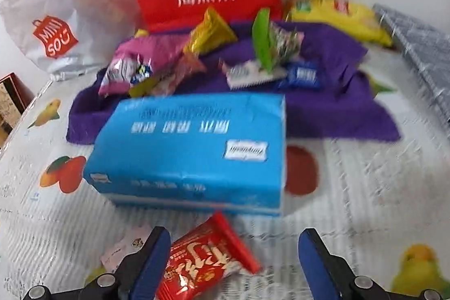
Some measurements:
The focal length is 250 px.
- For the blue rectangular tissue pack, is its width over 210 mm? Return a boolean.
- false
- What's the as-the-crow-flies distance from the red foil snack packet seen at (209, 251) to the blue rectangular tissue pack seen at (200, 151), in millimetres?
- The estimated distance from the blue rectangular tissue pack seen at (200, 151) to the red foil snack packet seen at (209, 251) is 67 mm.
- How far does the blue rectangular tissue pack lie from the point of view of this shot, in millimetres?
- From the viewpoint of this photo, the blue rectangular tissue pack is 163 mm away.
